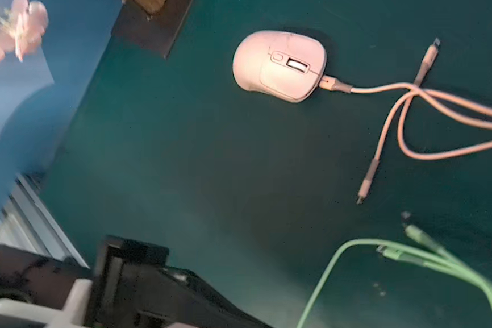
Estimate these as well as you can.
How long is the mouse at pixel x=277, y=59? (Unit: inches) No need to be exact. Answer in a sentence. The span of the mouse at pixel x=277, y=59 along its longest direction is 4 inches.
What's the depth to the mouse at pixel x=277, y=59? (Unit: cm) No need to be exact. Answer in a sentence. Measured from the camera, the mouse at pixel x=277, y=59 is 38 centimeters away.
